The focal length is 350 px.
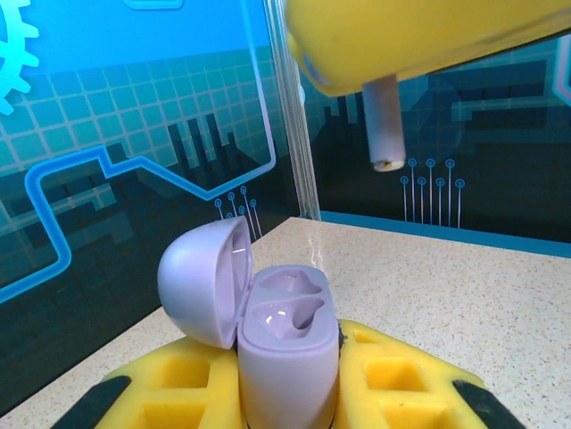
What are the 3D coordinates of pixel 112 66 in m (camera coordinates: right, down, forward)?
(-0.261, -0.223, 0.521)

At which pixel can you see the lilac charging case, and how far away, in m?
(287, 357), 0.059 m

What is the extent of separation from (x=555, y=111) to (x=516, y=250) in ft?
0.766

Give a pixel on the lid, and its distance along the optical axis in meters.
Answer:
(203, 281), 0.061 meters

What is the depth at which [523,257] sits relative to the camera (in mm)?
566

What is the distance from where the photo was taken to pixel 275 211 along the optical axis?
0.846m

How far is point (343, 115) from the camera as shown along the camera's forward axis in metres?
0.765

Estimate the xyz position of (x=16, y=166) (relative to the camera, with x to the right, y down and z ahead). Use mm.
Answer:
(-348, -61, 444)

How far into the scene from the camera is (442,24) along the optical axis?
0.132 feet

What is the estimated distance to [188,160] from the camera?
2.109 feet

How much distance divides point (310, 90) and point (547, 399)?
2.211ft

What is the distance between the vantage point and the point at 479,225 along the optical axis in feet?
2.229

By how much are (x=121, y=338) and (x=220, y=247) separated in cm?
58.8

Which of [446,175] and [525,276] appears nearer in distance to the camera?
[525,276]

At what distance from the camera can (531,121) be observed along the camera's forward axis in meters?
0.557

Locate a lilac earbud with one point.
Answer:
(384, 125)

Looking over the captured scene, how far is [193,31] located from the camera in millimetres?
617

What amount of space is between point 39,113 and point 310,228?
0.550 m

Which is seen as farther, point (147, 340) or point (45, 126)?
point (147, 340)

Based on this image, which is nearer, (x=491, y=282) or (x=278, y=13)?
(x=491, y=282)
